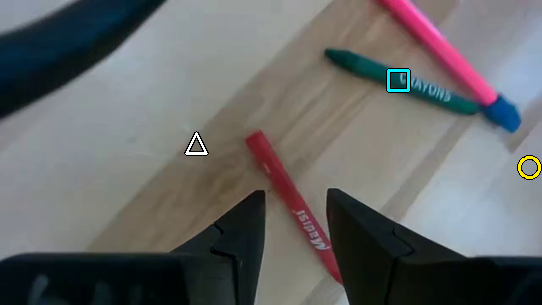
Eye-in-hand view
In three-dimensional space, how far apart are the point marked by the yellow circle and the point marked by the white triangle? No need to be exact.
19cm.
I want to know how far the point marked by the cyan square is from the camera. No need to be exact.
13cm.
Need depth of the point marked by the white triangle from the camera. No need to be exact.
11cm.
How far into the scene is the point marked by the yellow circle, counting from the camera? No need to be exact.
16cm.
